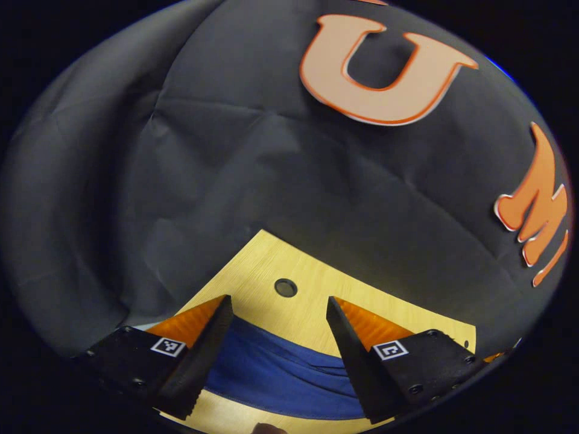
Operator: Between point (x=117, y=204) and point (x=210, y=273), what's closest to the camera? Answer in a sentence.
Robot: It looks like point (x=117, y=204) is nearer.
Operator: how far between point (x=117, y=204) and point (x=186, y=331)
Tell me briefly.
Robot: approx 19.6 inches
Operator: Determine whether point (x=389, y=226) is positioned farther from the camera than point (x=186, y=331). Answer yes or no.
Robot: yes
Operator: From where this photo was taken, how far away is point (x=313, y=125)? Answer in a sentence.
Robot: The depth is 12.8 inches.
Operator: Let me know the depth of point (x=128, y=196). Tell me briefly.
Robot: 15.1 inches or so.
